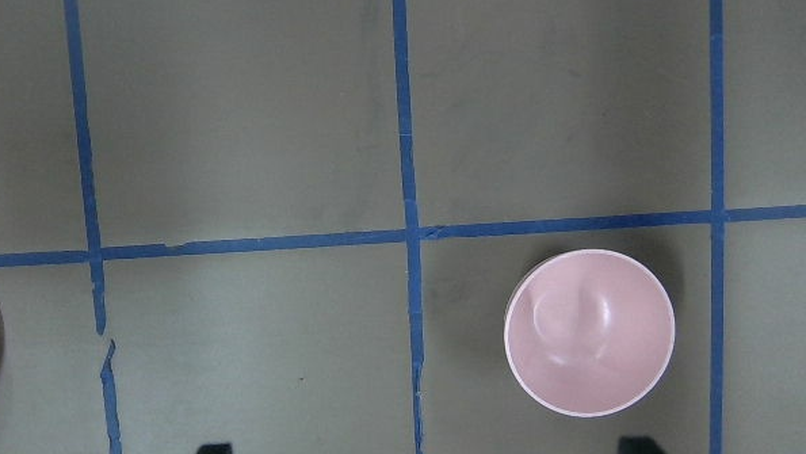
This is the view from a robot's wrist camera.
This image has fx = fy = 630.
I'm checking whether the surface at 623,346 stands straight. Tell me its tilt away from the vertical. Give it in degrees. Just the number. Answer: 34
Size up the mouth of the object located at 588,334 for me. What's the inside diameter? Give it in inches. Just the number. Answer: 4.5
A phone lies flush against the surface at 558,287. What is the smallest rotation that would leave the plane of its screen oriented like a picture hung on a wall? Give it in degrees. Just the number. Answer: 84
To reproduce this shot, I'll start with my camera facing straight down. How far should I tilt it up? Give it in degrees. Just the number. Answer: 7
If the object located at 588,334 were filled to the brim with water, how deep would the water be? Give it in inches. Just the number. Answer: 2.0
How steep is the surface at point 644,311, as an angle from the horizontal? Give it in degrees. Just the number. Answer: 62
